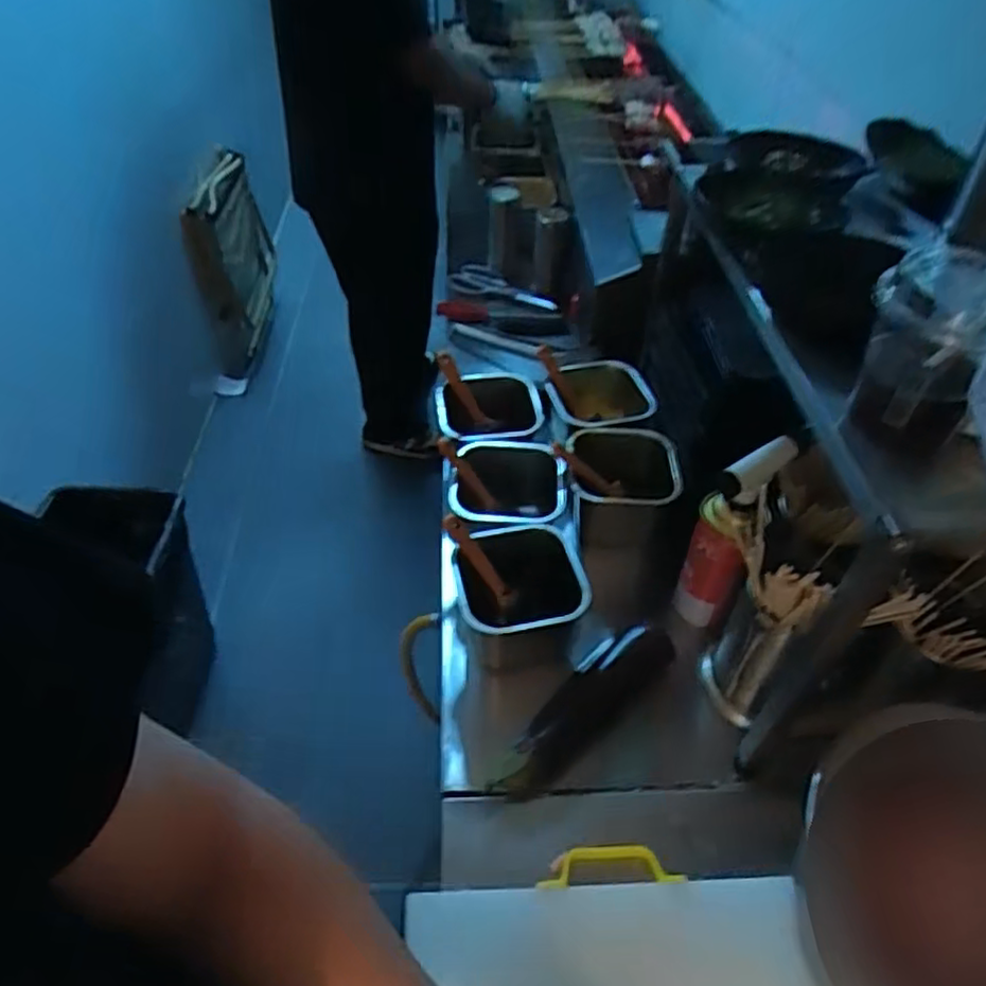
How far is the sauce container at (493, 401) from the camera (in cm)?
96.4
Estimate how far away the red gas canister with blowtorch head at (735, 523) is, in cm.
77.3
